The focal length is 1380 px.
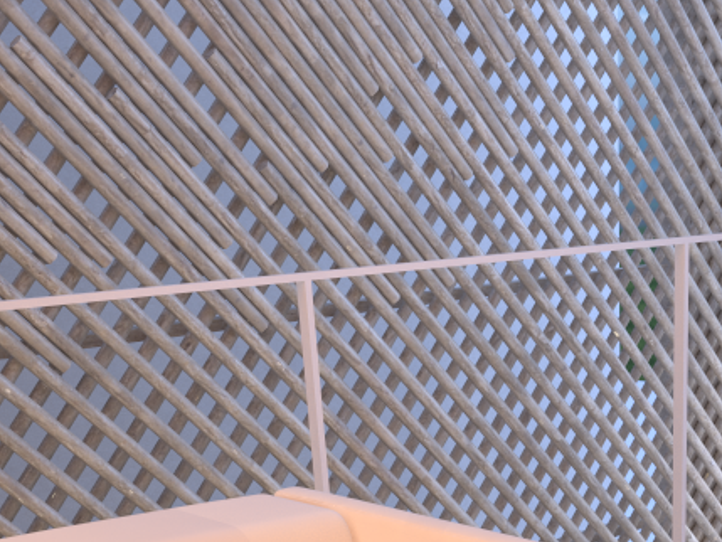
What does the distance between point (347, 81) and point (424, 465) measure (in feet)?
3.17

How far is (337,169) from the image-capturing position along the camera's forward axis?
11.8 ft

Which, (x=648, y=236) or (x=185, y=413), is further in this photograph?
(x=648, y=236)

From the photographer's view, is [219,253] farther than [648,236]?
No

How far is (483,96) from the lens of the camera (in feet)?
12.8

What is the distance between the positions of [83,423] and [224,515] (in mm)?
3578

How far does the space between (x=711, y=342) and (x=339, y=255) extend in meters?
1.64

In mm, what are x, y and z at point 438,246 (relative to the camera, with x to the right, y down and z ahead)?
(200, -52, 3789)

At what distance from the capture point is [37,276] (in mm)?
3056

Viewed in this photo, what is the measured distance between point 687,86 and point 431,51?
3.47ft

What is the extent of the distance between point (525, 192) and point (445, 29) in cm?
47

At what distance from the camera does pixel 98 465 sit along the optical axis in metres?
3.12

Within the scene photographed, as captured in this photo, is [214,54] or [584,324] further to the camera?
[584,324]

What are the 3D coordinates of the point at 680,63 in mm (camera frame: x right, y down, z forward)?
(932, -565, 4427)

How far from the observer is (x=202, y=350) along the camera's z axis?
186 inches

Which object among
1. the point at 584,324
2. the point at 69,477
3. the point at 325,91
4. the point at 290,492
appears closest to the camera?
the point at 290,492

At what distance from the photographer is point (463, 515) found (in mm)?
3844

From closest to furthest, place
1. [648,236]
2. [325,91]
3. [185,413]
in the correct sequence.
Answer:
[185,413] < [325,91] < [648,236]

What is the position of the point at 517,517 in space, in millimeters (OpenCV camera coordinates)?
(455, 690, 4073)

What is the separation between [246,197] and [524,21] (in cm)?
102

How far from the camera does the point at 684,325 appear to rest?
185 centimetres

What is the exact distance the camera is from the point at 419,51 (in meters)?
3.75

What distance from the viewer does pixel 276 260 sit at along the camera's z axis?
3.53 m
